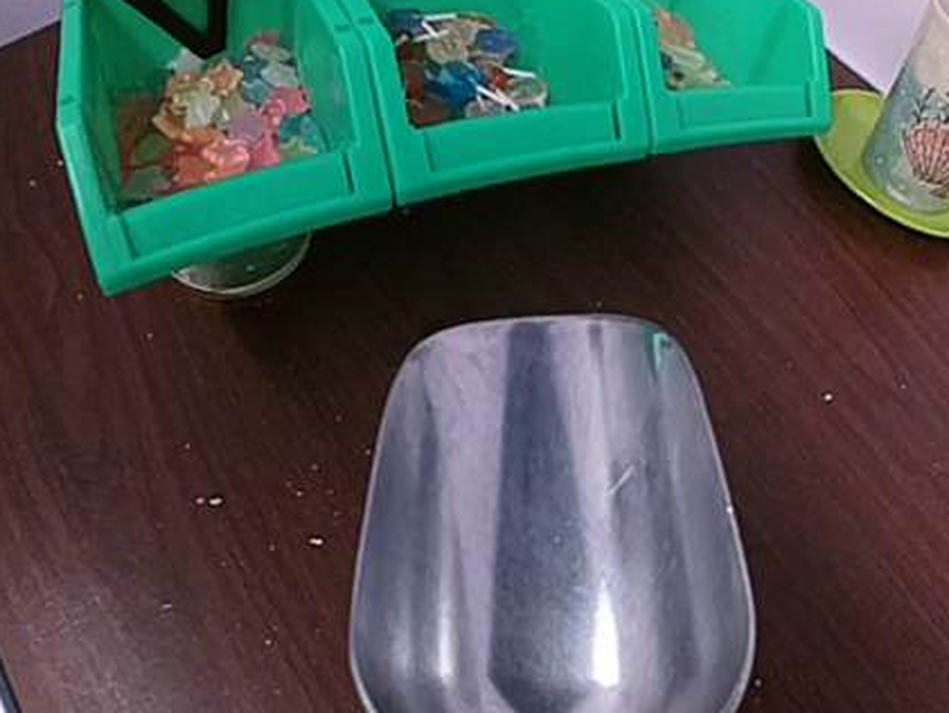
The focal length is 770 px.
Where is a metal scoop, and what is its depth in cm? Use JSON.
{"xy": [555, 599], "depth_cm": 12.2}
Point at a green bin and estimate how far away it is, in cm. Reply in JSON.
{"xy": [118, 53], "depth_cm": 31.7}
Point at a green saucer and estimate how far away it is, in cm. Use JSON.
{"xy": [855, 109], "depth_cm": 50.3}
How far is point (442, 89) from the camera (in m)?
0.354
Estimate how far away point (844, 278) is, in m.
0.434
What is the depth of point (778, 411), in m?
0.380
